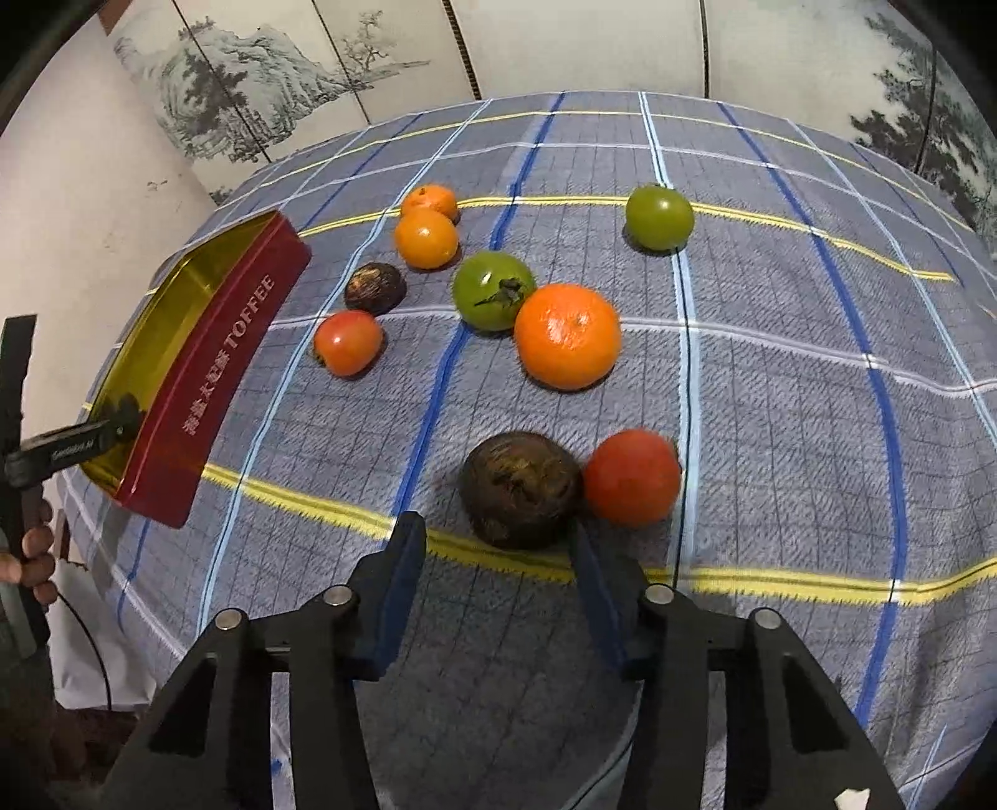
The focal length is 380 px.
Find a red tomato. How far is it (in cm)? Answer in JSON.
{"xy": [633, 477], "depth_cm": 10.6}
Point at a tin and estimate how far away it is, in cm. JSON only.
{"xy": [212, 381], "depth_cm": 19.0}
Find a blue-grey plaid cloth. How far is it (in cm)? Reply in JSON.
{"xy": [779, 405], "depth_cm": 12.7}
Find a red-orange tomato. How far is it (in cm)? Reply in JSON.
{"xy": [348, 343], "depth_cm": 16.5}
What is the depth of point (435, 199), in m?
0.21
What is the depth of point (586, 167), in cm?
23.9
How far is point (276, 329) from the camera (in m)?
0.23
